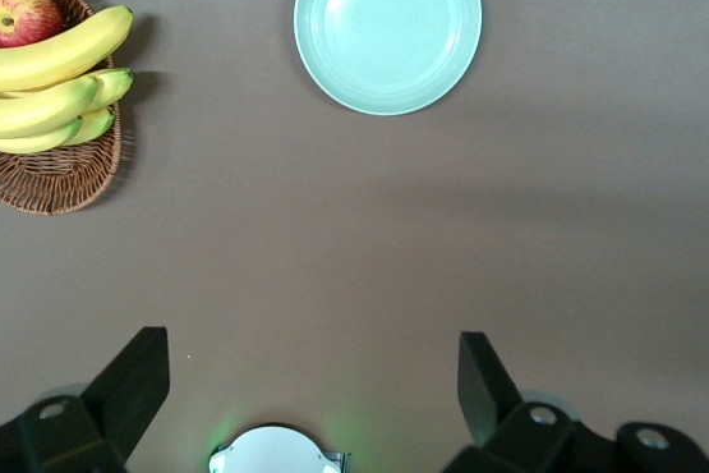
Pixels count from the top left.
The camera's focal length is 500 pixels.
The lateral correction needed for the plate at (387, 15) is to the right.
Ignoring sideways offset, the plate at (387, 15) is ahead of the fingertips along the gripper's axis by 40 cm.
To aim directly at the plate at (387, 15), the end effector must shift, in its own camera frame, up.
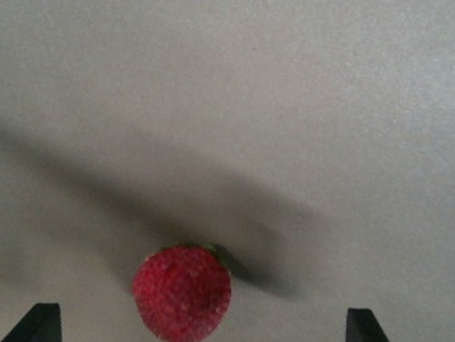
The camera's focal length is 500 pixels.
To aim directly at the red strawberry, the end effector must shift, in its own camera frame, up.
